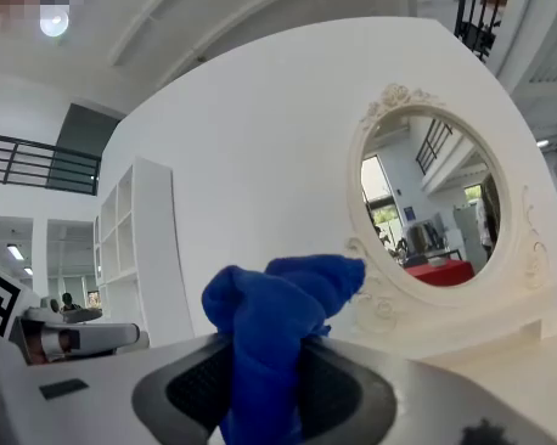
Question: What's the depth to point (320,264)?
Answer: Roughly 102 millimetres.

Question: What's the depth to point (144,218)?
Answer: Roughly 821 millimetres.

Question: What's the depth to point (335,229)?
Answer: Roughly 606 millimetres.

Question: What's the depth to point (268,235)?
Answer: Roughly 715 millimetres.

